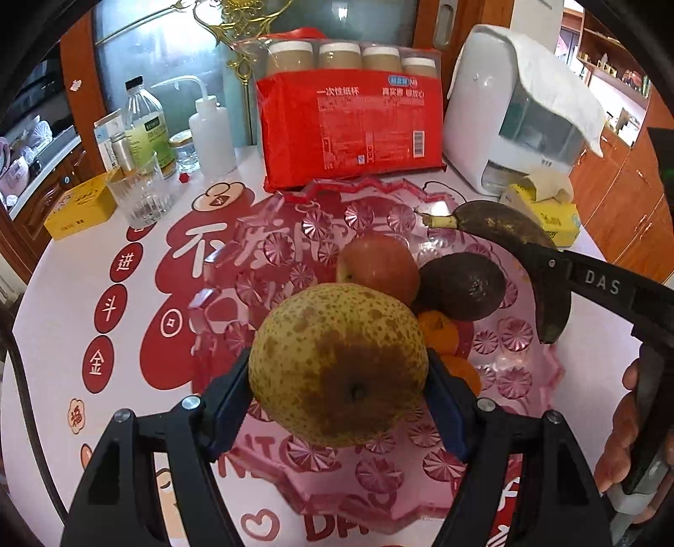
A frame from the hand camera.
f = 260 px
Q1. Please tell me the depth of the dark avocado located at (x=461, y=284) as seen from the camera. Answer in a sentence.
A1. From where the picture was taken, the dark avocado located at (x=461, y=284) is about 17.9 centimeters away.

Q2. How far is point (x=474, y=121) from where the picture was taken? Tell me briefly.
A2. From the lens, point (x=474, y=121) is about 29.4 centimeters away.

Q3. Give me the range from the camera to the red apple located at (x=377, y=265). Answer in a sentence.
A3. In this image, the depth of the red apple located at (x=377, y=265) is roughly 18.7 centimeters.

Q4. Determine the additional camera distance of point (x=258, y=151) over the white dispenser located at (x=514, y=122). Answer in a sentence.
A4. The distance from the camera to point (x=258, y=151) minus the distance to the white dispenser located at (x=514, y=122) comes out to 15.3 centimeters.

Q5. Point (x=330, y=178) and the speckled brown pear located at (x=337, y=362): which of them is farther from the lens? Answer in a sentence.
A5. Of point (x=330, y=178) and the speckled brown pear located at (x=337, y=362), the one with the larger depth is point (x=330, y=178).

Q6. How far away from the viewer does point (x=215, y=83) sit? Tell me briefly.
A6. The depth of point (x=215, y=83) is 32.5 centimeters.

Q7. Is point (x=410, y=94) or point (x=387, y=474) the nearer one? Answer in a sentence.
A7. Of the two, point (x=410, y=94) and point (x=387, y=474), the one nearest the camera is point (x=387, y=474).

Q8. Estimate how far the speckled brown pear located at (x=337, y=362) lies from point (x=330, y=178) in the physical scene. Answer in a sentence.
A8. The distance separating point (x=330, y=178) and the speckled brown pear located at (x=337, y=362) is roughly 28.3 centimeters.

